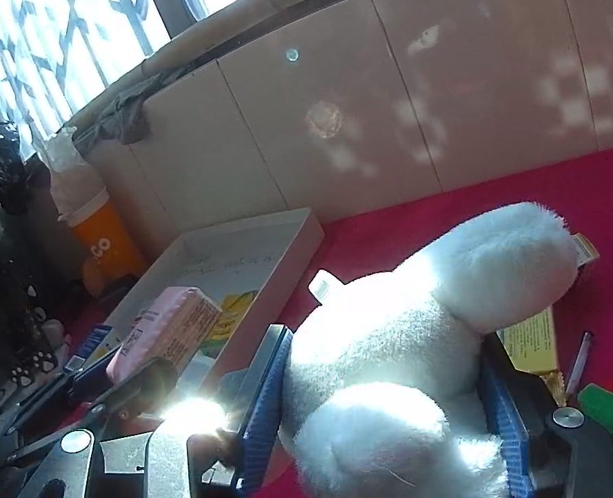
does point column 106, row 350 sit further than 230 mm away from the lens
yes
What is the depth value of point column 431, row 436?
around 7.7 cm
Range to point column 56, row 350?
around 58.7 cm
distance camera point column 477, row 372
around 9.5 cm
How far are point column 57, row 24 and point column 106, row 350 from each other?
around 72.1 cm
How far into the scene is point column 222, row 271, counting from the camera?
around 57.5 cm
